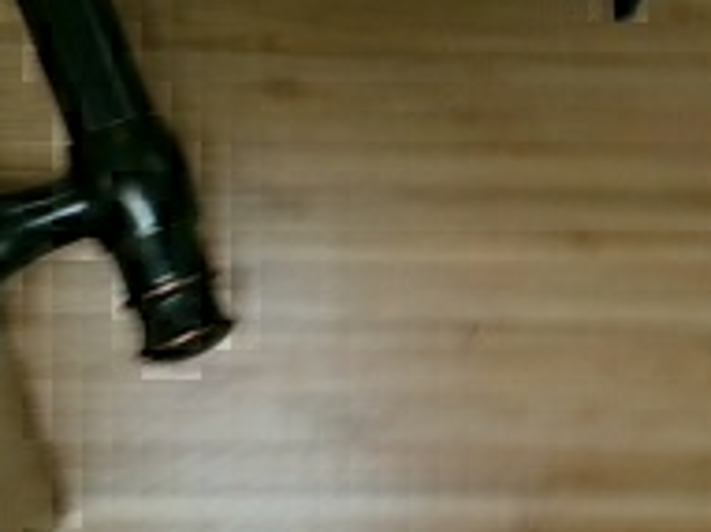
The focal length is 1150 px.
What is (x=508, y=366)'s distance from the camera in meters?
0.353

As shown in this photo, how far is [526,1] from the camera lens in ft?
1.189

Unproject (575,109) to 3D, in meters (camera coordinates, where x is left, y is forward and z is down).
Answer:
(-0.070, 0.362, -0.050)

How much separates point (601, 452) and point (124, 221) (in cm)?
16.8

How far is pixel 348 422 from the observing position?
13.67 inches

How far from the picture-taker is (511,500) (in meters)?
0.351

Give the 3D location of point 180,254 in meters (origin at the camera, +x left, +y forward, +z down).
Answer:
(0.042, 0.274, -0.003)

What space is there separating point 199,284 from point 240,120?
0.090 m

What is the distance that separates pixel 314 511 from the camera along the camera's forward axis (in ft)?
1.130

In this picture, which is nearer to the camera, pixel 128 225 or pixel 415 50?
pixel 128 225

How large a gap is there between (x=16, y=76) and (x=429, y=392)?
15.7 cm

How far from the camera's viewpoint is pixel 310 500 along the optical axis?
0.345 metres

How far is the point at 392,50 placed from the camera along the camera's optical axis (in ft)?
1.171

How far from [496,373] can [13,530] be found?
5.92 inches

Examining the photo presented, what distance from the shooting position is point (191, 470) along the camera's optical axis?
1.121ft

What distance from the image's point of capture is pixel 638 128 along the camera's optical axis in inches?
14.31

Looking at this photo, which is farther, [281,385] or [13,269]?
[281,385]

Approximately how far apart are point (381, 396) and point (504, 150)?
0.085 m

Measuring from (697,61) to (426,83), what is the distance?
0.090 metres

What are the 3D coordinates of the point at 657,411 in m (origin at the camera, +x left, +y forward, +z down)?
(-0.093, 0.357, 0.045)

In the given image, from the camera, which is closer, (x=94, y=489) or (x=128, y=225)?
(x=128, y=225)
